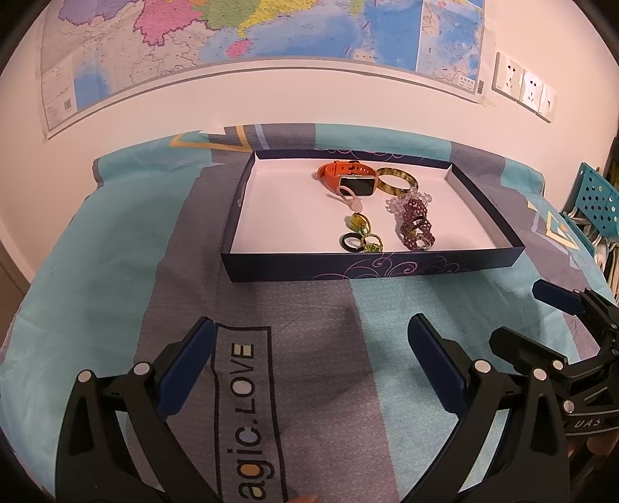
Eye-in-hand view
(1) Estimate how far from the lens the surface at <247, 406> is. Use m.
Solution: about 0.116 metres
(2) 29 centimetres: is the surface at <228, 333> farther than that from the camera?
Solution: no
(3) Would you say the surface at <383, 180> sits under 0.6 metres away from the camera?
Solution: yes
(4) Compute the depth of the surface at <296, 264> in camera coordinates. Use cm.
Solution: about 16.9 centimetres
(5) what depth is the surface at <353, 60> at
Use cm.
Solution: about 27.1 centimetres
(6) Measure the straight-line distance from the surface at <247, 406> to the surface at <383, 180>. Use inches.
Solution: about 11.6 inches
